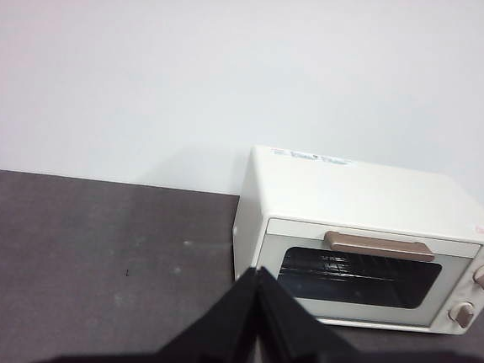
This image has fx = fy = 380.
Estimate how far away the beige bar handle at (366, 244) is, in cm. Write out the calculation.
True span ≈ 13.7 cm
Opposite edges: (325, 240), (433, 253)
Span in the image = √((433 − 325)² + (253 − 240)²) = 109 px
Distance from the camera = focal length × true span / span in the image = 380 × 13.7 / 109 = 47.8 cm
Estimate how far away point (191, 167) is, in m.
0.805
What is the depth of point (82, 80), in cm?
68.7
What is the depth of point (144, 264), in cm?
61.3
